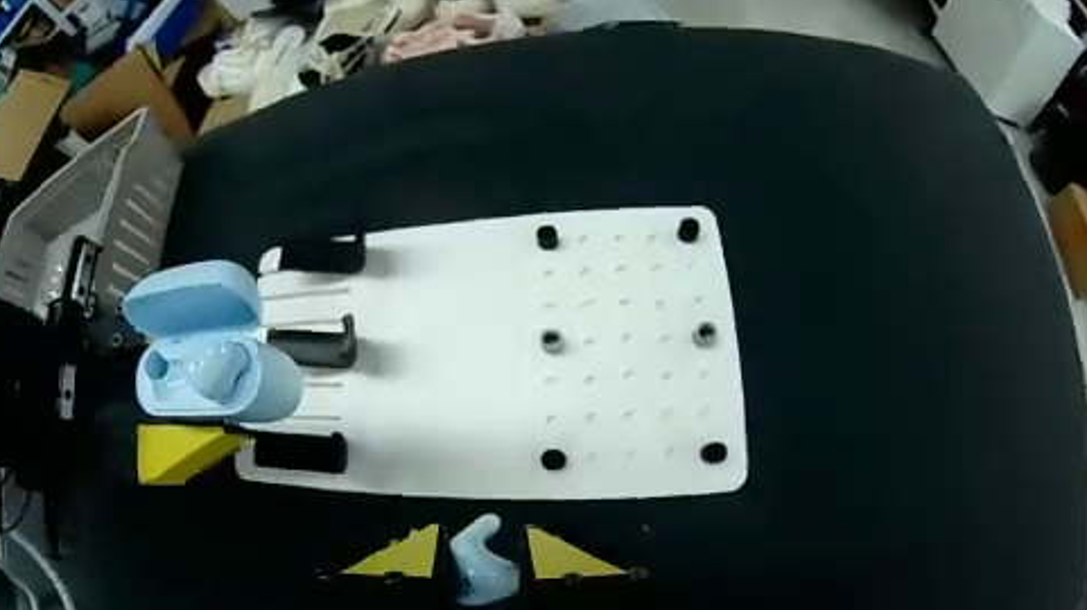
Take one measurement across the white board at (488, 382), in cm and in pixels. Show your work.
Actual size: about 15.7 cm
Edge pixels: (481, 222), (494, 498)
Size in pixels = sqrt((494 - 481)^2 + (498 - 222)^2) = 276 px
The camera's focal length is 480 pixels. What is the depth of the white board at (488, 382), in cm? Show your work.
Depth = focal length * actual size / size in pixels = 480 * 15.7 / 276 = 27.3 cm
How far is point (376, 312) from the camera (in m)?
0.279
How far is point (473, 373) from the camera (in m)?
0.255
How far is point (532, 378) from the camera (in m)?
0.248
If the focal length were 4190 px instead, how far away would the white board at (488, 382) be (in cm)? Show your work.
Depth = focal length * actual size / size in pixels = 4190 * 15.7 / 276 = 238.3 cm
